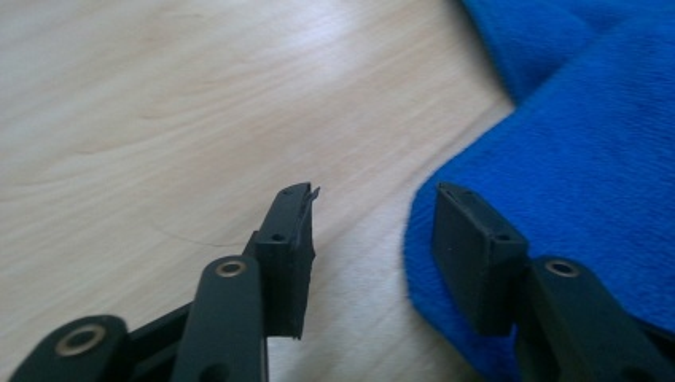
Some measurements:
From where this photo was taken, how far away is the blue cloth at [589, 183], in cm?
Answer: ~10.6 cm
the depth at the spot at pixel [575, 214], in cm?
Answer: ~10.0 cm
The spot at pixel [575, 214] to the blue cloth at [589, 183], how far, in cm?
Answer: ~1.4 cm
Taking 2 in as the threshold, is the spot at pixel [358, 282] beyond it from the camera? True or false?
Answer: True
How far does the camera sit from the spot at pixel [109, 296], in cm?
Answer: ~11.7 cm
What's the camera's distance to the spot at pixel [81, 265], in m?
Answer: ~0.123 m
